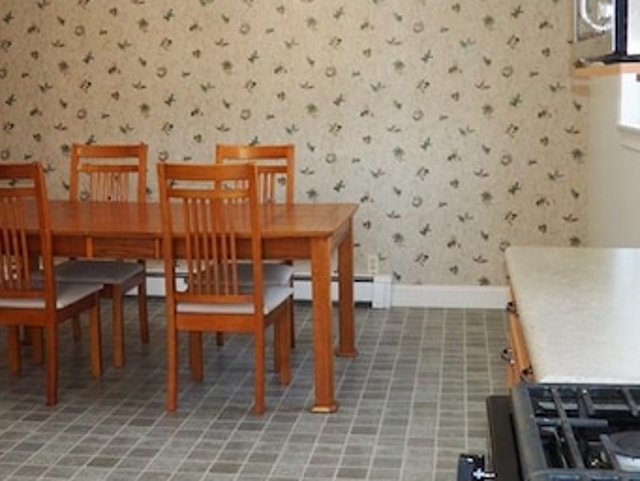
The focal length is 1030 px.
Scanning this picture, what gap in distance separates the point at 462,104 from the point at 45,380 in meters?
2.72

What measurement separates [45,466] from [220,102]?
292 centimetres

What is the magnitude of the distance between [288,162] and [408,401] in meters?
1.29

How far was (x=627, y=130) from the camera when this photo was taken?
4.45 meters

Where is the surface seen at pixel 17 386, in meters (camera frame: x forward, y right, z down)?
(4.38, -1.28, 0.62)

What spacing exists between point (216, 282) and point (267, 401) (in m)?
0.55

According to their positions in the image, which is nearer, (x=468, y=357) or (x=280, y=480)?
(x=280, y=480)

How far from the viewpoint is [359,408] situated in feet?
13.2

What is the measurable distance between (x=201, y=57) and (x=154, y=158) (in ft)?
2.19

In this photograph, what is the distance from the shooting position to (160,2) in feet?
19.3

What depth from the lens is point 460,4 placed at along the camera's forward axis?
5.62 m

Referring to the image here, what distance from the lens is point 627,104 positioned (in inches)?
182

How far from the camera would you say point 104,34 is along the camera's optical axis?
5954 millimetres

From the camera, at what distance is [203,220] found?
388 centimetres

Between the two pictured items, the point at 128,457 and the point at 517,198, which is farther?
the point at 517,198

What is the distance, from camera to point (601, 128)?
17.0 ft

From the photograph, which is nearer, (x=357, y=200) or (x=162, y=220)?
(x=162, y=220)

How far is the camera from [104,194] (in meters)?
4.99

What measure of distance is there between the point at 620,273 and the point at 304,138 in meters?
3.67

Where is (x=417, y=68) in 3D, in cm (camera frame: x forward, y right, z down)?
(571, 55, -96)

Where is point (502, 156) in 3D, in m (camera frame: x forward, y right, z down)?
(5.72, 1.02, -0.47)

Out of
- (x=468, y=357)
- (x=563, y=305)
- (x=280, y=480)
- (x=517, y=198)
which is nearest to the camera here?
(x=563, y=305)

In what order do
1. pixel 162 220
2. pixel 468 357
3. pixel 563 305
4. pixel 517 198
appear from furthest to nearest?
1. pixel 517 198
2. pixel 468 357
3. pixel 162 220
4. pixel 563 305
